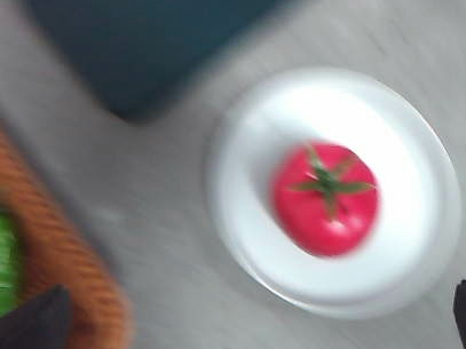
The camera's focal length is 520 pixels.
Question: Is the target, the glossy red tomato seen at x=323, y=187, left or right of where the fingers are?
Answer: Right

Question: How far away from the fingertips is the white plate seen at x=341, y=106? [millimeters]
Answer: 331 mm

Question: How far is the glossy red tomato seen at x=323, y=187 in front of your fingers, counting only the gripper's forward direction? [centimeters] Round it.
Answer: 22 cm

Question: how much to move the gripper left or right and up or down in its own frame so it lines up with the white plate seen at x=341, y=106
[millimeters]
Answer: 63 mm right / 29 mm down

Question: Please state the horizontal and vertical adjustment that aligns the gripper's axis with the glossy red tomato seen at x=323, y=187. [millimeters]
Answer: 39 mm right / 61 mm down

